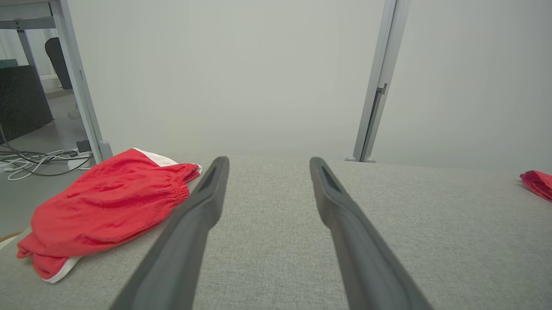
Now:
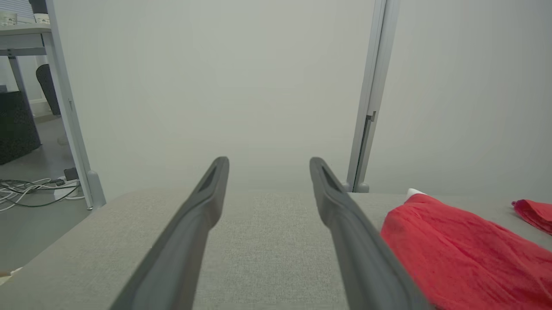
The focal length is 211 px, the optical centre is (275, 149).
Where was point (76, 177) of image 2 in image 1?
[88, 149]
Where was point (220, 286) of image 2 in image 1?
[229, 231]
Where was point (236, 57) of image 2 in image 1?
[245, 24]
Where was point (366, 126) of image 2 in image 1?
[376, 99]
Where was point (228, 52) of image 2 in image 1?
[237, 18]
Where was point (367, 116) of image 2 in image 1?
[378, 89]
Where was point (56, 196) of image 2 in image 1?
[70, 166]
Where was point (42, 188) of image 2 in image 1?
[57, 159]
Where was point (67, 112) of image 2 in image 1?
[78, 81]
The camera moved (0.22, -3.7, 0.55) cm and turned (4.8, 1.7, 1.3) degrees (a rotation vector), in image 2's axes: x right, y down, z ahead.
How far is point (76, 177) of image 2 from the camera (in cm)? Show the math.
Same point in image 1: (88, 149)
Lens distortion: too large to triangulate
Estimated depth ~ 114.9 cm
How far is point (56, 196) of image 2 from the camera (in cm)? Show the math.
Same point in image 1: (70, 166)
Lens distortion: too large to triangulate
Estimated depth ~ 102.1 cm
